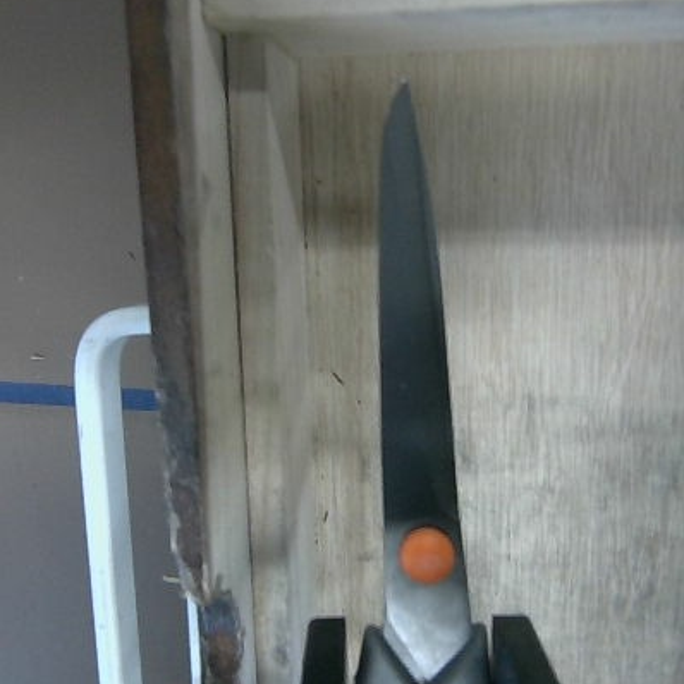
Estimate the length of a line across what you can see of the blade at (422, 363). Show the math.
Actual span ≈ 10.7 cm
Opposite edges: (418, 139), (428, 677)
Span in pixels = √((428 - 418)² + (677 - 139)²) = 538 px
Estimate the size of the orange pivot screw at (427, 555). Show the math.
Actual span ≈ 1.0 cm
Opposite edges: (427, 526), (427, 583)
Span in pixels = 583 - 526 = 57 px
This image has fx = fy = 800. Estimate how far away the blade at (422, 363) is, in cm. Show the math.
Depth = focal length × actual span / span in pixels = 800 × 10.7 / 538 = 15.9 cm
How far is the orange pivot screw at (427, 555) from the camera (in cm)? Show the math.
Depth = focal length × actual span / span in pixels = 800 × 1.0 / 57 = 14.0 cm
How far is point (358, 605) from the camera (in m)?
0.254
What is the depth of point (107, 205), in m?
0.348
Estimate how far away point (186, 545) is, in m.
0.183
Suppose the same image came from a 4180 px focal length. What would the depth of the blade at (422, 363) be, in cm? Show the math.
Depth = focal length × actual span / span in pixels = 4180 × 10.7 / 538 = 83.1 cm
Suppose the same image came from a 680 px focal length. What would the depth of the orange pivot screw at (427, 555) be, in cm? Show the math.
Depth = focal length × actual span / span in pixels = 680 × 1.0 / 57 = 11.9 cm
